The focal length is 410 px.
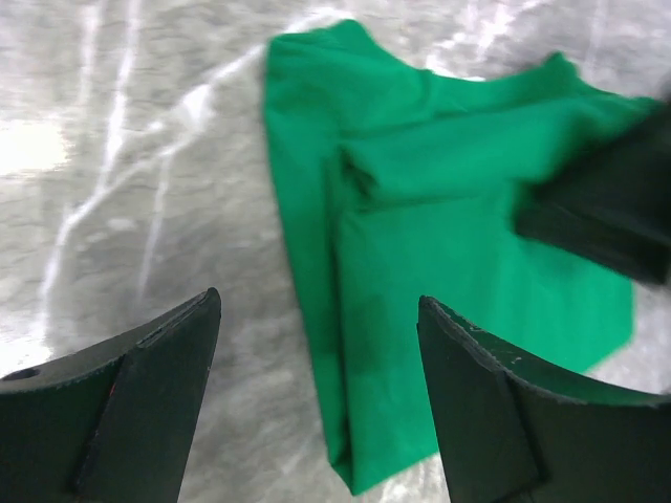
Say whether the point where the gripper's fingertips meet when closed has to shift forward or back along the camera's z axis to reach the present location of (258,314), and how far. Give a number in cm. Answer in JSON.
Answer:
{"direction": "forward", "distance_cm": 3.6}

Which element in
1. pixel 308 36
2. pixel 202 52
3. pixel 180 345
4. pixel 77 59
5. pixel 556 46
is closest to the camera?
pixel 180 345

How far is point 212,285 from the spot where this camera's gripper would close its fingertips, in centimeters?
5.2

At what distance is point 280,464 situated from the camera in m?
0.197

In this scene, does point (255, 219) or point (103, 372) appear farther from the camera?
point (255, 219)

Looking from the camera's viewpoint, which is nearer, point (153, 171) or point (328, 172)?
point (153, 171)

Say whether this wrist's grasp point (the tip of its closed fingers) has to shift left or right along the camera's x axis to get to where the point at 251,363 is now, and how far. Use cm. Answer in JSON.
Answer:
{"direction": "left", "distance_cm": 3.2}

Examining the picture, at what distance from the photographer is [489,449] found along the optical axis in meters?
0.081

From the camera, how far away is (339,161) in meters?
0.190

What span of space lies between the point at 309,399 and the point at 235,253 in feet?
0.272

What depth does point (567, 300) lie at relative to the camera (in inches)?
10.31

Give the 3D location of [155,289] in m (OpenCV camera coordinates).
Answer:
(-0.071, 0.014, 0.162)

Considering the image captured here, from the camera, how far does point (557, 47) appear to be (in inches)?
11.27

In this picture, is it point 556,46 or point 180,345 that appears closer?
point 180,345

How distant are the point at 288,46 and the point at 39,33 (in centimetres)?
9.1

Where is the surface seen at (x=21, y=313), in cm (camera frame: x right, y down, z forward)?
(-10.8, 2.1, 14.0)

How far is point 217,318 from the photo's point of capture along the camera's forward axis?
5.86 inches

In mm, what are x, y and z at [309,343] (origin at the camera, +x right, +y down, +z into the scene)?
(-12, 43, 198)

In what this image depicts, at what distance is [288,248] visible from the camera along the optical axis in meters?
0.189

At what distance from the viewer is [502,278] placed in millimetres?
227

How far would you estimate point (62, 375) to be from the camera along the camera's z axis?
2.90 inches

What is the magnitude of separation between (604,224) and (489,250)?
0.178 feet

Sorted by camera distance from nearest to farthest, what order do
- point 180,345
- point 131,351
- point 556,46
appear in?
point 131,351, point 180,345, point 556,46

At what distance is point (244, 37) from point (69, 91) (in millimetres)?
72

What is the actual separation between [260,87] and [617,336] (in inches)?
11.80

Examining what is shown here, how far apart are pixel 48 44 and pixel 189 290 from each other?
9.9 cm

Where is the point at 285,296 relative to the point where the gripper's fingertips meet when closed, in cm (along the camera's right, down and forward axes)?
(-1.7, 0.2, 4.2)
